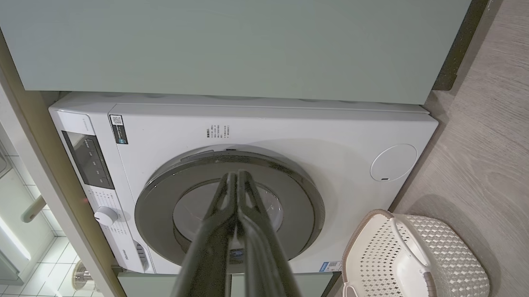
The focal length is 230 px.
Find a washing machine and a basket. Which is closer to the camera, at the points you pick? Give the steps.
Washing machine: at (293, 126), depth ≈ 47.4 cm
Basket: at (450, 265), depth ≈ 38.8 cm
Compare the depths: 38.8 < 47.4
Closer to the camera: basket
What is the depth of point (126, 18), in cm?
36.5
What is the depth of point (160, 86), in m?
0.422
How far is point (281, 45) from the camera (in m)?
0.397
